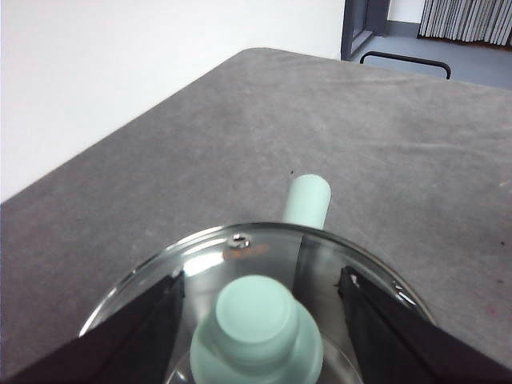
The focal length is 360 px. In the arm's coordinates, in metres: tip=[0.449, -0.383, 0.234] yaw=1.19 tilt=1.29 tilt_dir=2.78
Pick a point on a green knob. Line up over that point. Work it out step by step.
Green knob: pixel (256, 320)
Going straight down, the gripper lands at: (267, 297)
Error right in the picture ~ -0.003 m
Error up in the picture ~ -0.008 m
Picture right, in the arm's axes = (cos(yaw), sin(yaw)) = (cos(1.19), sin(1.19)) = (0.372, 0.928)
Picture up, in the arm's axes = (-sin(yaw), cos(yaw)) = (-0.928, 0.372)
Move = error right * picture right + error up * picture up = -0.003 * (0.372, 0.928) + (-0.008) * (-0.928, 0.372) = (0.006, -0.006) m
Goal = tip + move = (0.449, -0.383) + (0.006, -0.006) = (0.455, -0.389) m
Distance to move = sqrt(0.006**2 + (-0.006)**2) = 0.008 m
Lined up before the move (within 0.02 m)? 0.008 < 0.02, so yes
